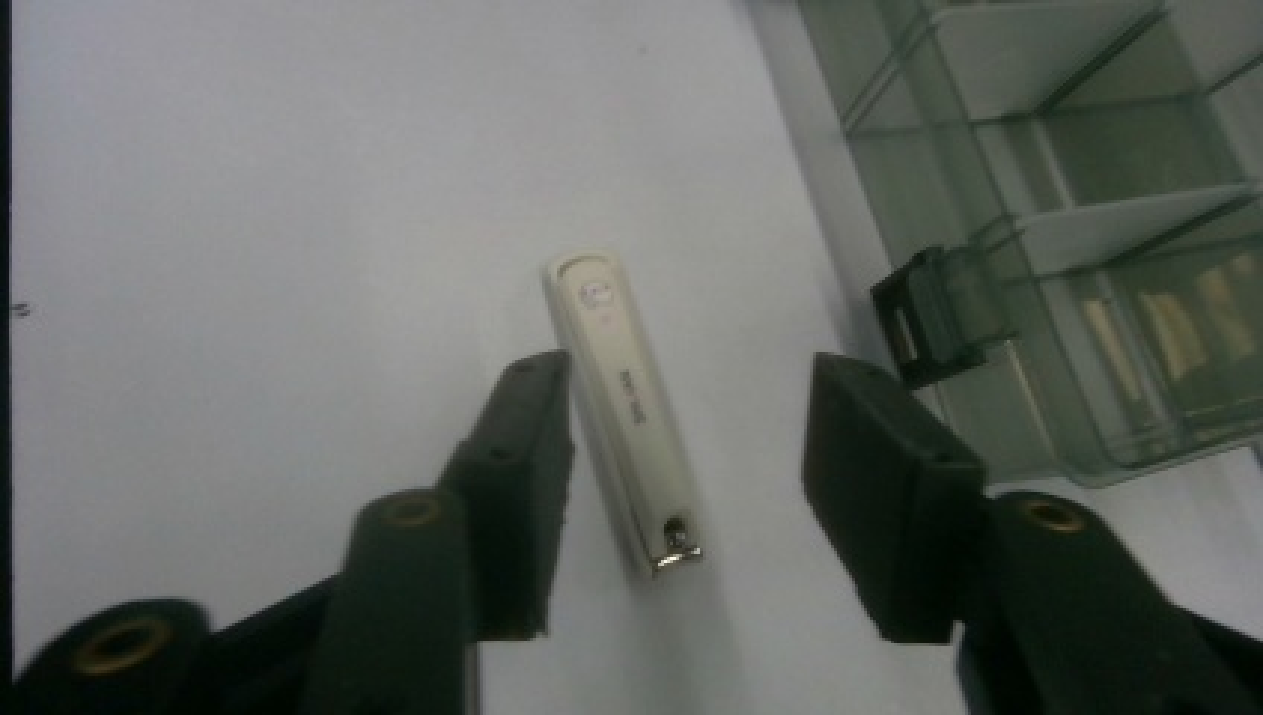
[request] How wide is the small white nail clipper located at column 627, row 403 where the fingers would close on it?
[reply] 1.7 cm.
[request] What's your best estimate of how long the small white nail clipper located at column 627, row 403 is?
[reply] 6.8 cm.
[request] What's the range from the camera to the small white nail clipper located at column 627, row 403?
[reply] 13.6 cm.
